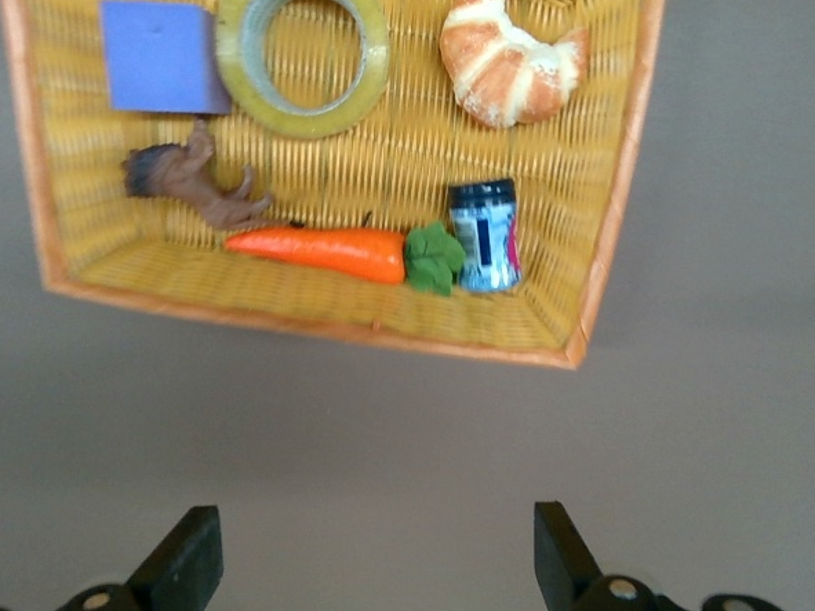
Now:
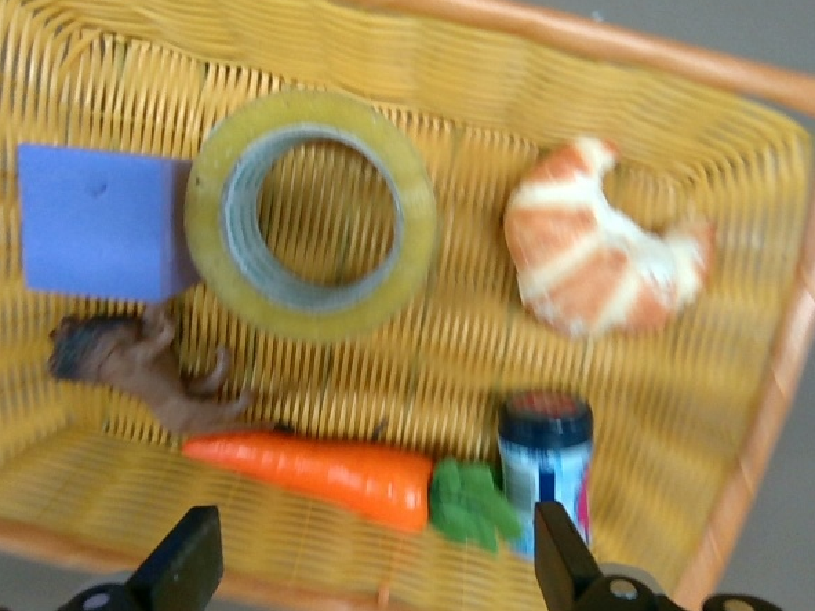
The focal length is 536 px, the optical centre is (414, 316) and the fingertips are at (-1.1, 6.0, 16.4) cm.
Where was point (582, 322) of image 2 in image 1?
[495, 104]
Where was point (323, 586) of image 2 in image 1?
[333, 321]
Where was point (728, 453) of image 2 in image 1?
[604, 194]
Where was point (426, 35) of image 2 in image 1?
out of view
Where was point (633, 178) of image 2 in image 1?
[532, 7]
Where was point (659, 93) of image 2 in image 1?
out of view
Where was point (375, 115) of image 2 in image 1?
out of view
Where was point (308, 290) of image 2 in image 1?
[305, 110]
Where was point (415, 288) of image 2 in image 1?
[379, 92]
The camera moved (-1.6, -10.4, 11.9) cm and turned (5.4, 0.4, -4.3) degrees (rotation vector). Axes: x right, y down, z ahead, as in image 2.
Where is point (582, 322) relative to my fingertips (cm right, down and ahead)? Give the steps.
In image 1: (495, 104)
Lens distortion: small
Without the rotation = (495, 104) rotated by (-5.4, -0.4, 4.3) degrees = (502, 167)
Parallax in y = 167 - 322 = -155 px
Pixels from centre = 167 - 316 = -149 px
Depth = (focal length × move down - pixels from centre × move ahead) / parallax = (536 × (-10.4) - (-149) × 11.9) / (-155) = (-5574.4 - (-1773.1)) / (-155) = -3801.3 / (-155) = 24.5 cm
Right of the camera = (x - centre x) × depth / focal length = (582 - 414) × 24.5 / 536 = 7.7 cm
Down from the camera = (y - centre y) × depth / focal length = (322 - 316) × 24.5 / 536 = 0.3 cm
Offset = (right, down, depth) - fingertips = (7.7, 0.3, 24.5) - (-1.1, 6.0, 16.4) = (8.8, -5.7, 8.1) cm
Would the fingertips close on that exact spot? no
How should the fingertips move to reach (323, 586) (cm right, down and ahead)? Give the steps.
In image 1: (333, 321)
Lens distortion: small
Without the rotation = (333, 321) rotated by (-5.4, -0.4, 4.3) degrees = (327, 365)
Parallax in y = 365 - 586 = -221 px
Pixels from centre = 365 - 316 = 49 px
Depth = (focal length × move down - pixels from centre × move ahead) / parallax = (536 × (-10.4) - 49 × 11.9) / (-221) = (-5574.4 - 583.1) / (-221) = -6157.5 / (-221) = 27.9 cm
Right of the camera ≈ -4.8 cm
Down from the camera ≈ 14.3 cm
Offset = (right, down, depth) - fingertips = (-4.8, 14.3, 27.9) - (-1.1, 6.0, 16.4) = (-3.7, 8.3, 11.5) cm
Would the fingertips close on that exact spot? no
